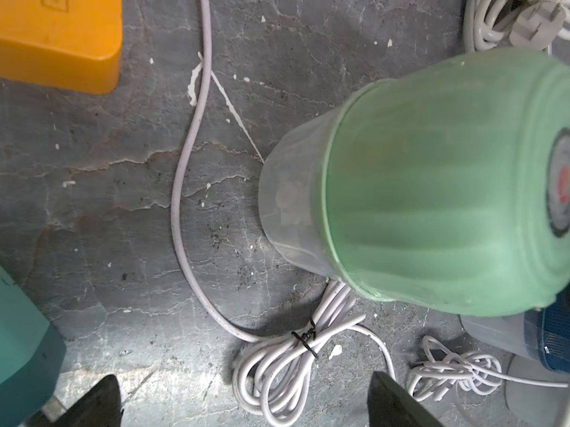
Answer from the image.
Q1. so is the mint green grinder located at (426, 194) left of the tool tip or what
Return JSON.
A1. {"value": false}

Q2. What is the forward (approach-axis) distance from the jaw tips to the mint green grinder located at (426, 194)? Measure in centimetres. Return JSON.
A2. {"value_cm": 1.0}

